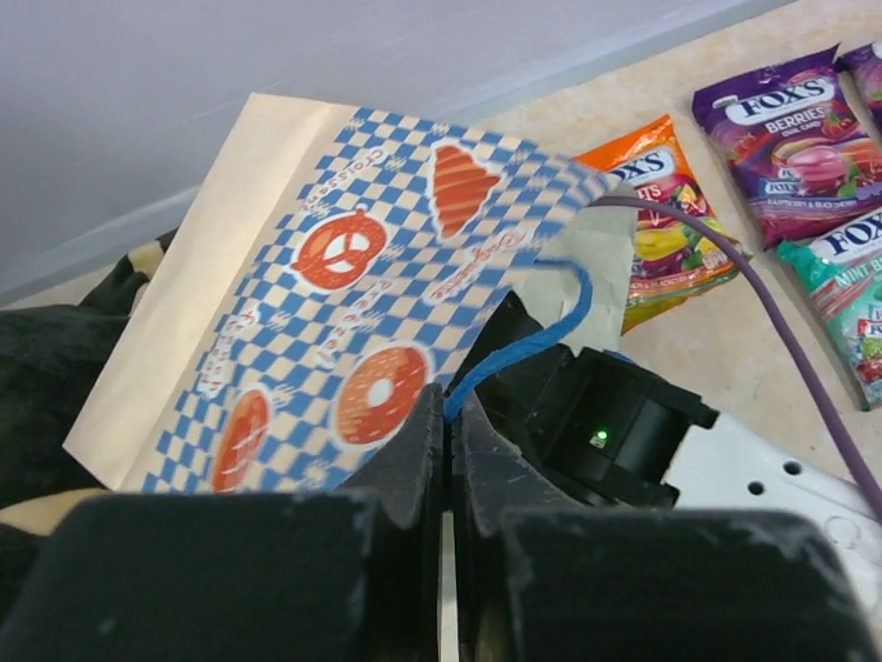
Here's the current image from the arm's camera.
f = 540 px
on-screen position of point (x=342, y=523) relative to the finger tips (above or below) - below
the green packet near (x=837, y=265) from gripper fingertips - 41.9 centimetres
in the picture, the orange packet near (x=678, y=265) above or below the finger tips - above
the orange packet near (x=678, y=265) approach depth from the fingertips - 25.3 centimetres
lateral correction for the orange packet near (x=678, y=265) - right
